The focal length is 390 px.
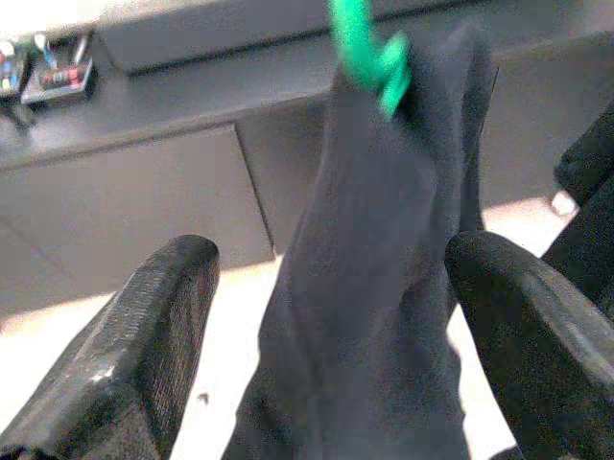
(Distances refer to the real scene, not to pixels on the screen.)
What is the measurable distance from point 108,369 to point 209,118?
48.1 cm

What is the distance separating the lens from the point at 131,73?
1.942 feet

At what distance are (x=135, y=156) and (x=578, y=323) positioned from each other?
54.5cm

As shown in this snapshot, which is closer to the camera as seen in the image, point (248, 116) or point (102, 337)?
point (102, 337)

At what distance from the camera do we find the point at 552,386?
0.203 ft

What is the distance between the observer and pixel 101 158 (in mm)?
514

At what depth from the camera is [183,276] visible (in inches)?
2.92

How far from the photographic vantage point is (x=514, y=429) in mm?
71

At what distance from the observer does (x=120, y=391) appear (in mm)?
53

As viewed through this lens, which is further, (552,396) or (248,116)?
(248,116)

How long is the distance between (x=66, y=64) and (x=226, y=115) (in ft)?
1.044

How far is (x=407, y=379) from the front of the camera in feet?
0.398

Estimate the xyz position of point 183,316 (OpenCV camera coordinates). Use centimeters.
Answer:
(-2.2, 1.6, 7.0)

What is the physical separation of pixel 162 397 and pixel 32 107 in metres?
0.662

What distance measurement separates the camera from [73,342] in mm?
61

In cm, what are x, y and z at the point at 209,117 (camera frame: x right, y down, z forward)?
(-12.7, -14.2, 49.6)

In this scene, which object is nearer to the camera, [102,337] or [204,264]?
[102,337]

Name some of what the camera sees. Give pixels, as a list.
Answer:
- green hook (369, 53)
- black cloth (374, 287)
